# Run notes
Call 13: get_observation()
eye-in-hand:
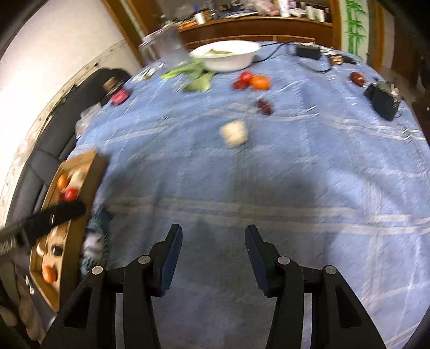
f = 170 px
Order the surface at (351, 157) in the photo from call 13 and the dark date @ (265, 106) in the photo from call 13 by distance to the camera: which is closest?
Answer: surface at (351, 157) in the photo from call 13
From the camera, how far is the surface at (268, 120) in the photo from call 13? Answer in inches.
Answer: 8.1
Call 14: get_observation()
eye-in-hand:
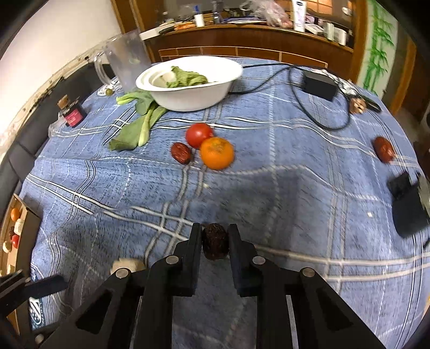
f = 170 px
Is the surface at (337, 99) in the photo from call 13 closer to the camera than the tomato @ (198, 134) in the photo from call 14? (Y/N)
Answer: N
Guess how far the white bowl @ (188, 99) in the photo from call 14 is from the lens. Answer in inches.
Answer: 7.3
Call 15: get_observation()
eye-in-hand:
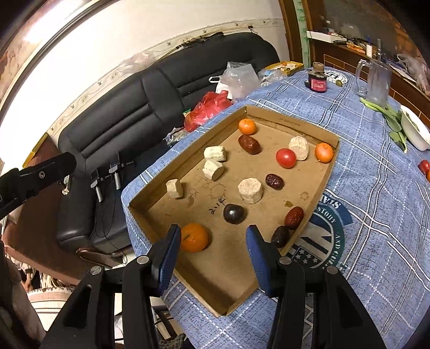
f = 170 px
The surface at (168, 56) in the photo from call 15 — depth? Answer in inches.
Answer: 33.4
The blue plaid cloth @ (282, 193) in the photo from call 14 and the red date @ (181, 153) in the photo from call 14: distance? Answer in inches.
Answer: 4.1
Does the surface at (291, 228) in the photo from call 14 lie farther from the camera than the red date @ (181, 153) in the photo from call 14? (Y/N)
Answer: N
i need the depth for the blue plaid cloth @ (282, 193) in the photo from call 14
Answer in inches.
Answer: 5.0
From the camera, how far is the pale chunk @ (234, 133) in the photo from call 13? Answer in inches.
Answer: 7.2
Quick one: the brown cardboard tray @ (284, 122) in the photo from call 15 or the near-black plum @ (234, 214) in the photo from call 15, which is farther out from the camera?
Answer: brown cardboard tray
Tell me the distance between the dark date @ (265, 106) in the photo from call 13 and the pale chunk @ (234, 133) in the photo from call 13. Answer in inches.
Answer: 2.9
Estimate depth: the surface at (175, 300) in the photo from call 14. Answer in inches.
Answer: 4.1
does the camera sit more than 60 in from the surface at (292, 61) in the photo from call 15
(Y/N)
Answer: N
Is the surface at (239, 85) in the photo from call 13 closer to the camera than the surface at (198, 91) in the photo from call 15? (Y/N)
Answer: Y
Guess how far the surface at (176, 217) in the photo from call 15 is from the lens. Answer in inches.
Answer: 9.4
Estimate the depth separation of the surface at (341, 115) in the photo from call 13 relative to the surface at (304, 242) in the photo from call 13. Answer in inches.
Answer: 1.9
